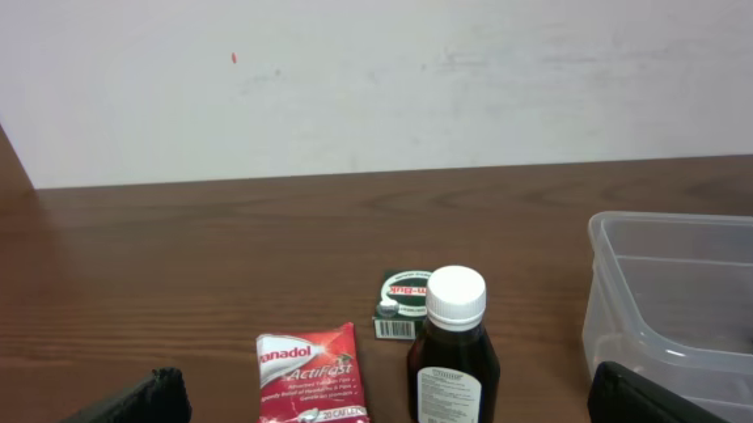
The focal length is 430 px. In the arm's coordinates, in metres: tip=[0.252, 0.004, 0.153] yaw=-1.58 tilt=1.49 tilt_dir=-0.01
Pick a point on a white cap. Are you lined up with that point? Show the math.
White cap: pixel (455, 283)
Going straight down, the gripper lands: below the picture
Offset right in the picture ≈ 0.037 m
Offset up in the picture ≈ 0.106 m
Picture right, in the arm's axes = (cos(yaw), sin(yaw)) = (cos(-1.58), sin(-1.58)) = (-0.009, -1.000)
Picture up, in the arm's axes = (-sin(yaw), cos(yaw)) = (1.000, -0.009)
Move = offset right * picture right + offset up * picture up = 0.037 * (-0.009, -1.000) + 0.106 * (1.000, -0.009) = (0.106, -0.038) m
New position = tip + move = (0.252, 0.004) + (0.106, -0.038) = (0.358, -0.034) m
Distance to move = sqrt(0.106^2 + (-0.038)^2) = 0.113 m
Lined up (within 0.02 m)? 0.113 >= 0.02, so no
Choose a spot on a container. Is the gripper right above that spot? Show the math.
Container: pixel (693, 287)
Going straight down, the gripper lands: below the picture
Offset right in the picture ≈ 0.228 m
Offset up in the picture ≈ 0.183 m
Picture right, in the arm's axes = (cos(yaw), sin(yaw)) = (cos(-1.58), sin(-1.58)) = (-0.009, -1.000)
Picture up, in the arm's axes = (-sin(yaw), cos(yaw)) = (1.000, -0.009)
Move = offset right * picture right + offset up * picture up = 0.228 * (-0.009, -1.000) + 0.183 * (1.000, -0.009) = (0.181, -0.230) m
New position = tip + move = (0.252, 0.004) + (0.181, -0.230) = (0.433, -0.226) m
Distance to move = sqrt(0.181^2 + (-0.230)^2) = 0.293 m
Lined up (within 0.02 m)? 0.293 >= 0.02, so no
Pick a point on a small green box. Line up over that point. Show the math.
Small green box: pixel (398, 316)
Going straight down, the gripper lands: below the picture
Offset right in the picture ≈ 0.010 m
Offset up in the picture ≈ 0.183 m
Picture right, in the arm's axes = (cos(yaw), sin(yaw)) = (cos(-1.58), sin(-1.58)) = (-0.009, -1.000)
Picture up, in the arm's axes = (-sin(yaw), cos(yaw)) = (1.000, -0.009)
Move = offset right * picture right + offset up * picture up = 0.010 * (-0.009, -1.000) + 0.183 * (1.000, -0.009) = (0.183, -0.012) m
New position = tip + move = (0.252, 0.004) + (0.183, -0.012) = (0.435, -0.008) m
Distance to move = sqrt(0.183^2 + (-0.012)^2) = 0.183 m
Already lined up (within 0.02 m)? 0.183 >= 0.02, so no
